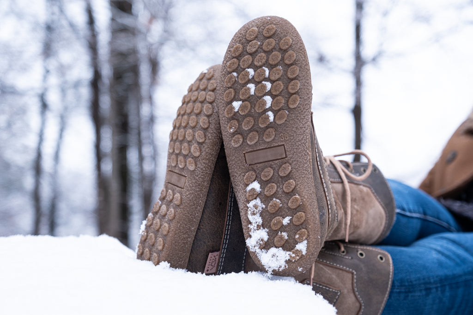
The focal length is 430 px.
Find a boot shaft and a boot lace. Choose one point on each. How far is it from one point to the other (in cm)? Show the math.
Boot shaft: at (360, 203), depth ≈ 56.3 cm
Boot lace: at (345, 181), depth ≈ 55.0 cm
Gap in the image plane ≈ 3.9 cm
Depth gap = 56.3 - 55.0 = 1.3 cm
Total distance = sqrt(gap in the image plane^2 + depth gap^2) = sqrt(3.9^2 + 1.3^2) = 4.1 cm
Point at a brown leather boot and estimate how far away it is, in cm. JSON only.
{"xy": [274, 145], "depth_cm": 46.1}
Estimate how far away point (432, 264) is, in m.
0.540
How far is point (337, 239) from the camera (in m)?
0.551
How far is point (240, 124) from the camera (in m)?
0.474
